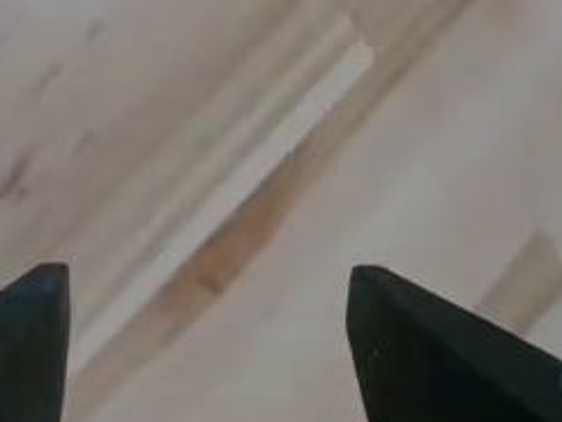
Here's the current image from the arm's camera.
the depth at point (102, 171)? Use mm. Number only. 186
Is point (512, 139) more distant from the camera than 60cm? no
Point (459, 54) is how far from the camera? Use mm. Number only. 245
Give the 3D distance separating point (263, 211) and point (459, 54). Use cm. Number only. 8.3
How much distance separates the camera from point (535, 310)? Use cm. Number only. 28.8
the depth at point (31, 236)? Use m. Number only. 0.179
